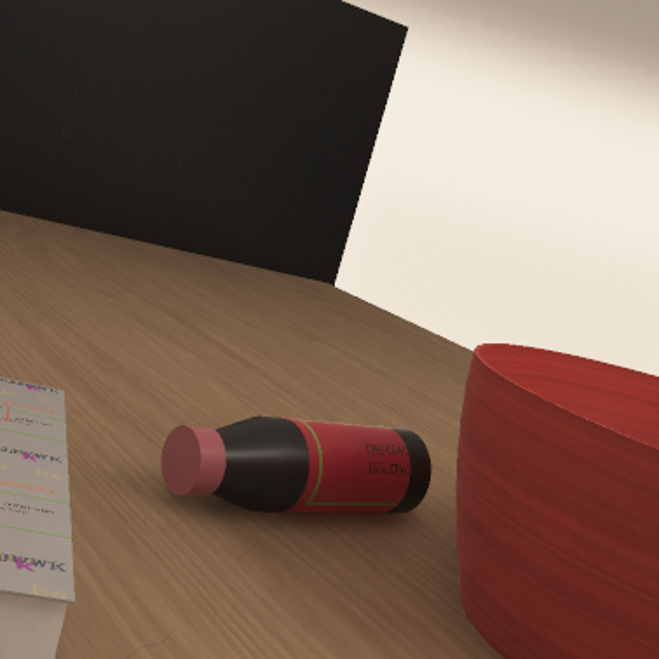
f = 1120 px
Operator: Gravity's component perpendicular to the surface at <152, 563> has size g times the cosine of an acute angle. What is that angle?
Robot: 0°.
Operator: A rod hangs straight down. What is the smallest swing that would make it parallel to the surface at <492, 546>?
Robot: 17°.
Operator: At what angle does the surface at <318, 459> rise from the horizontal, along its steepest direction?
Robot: 61°.
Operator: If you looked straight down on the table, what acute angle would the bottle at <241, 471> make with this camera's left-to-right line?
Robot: 39°.
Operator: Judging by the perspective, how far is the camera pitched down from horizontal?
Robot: 8°.
